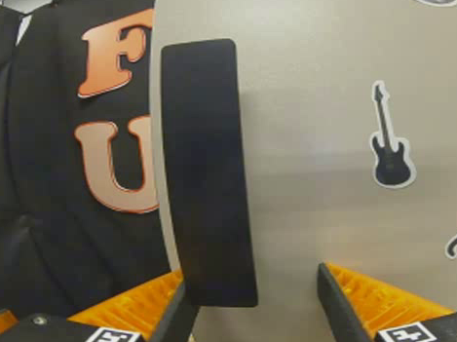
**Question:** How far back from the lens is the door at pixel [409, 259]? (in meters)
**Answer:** I'd say 0.141m.

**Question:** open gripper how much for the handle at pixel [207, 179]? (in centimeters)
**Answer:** It's about 3.0cm across.

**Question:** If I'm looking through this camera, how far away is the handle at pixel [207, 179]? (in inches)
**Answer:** Estimated at 4.4in.

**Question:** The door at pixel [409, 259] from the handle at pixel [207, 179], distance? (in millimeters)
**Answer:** ~117mm

